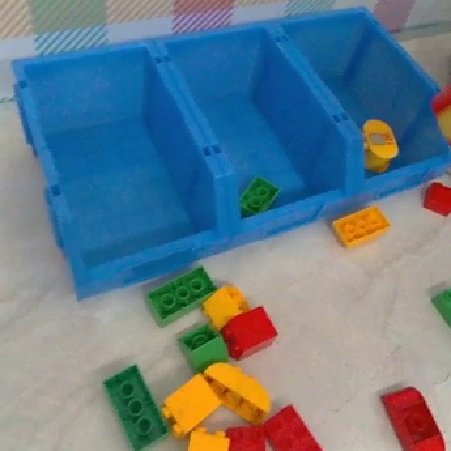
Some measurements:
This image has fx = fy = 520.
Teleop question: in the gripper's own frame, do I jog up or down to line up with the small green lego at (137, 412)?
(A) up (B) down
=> B
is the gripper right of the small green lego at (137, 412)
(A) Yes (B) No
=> A
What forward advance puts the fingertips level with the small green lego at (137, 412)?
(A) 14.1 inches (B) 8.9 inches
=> B
